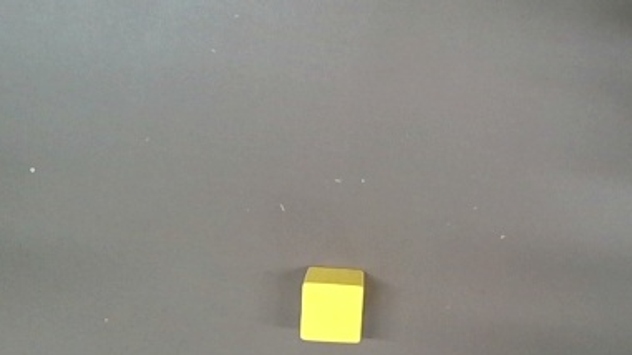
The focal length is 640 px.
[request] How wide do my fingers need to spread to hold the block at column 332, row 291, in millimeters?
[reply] 49
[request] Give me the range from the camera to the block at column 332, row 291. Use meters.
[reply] 0.524
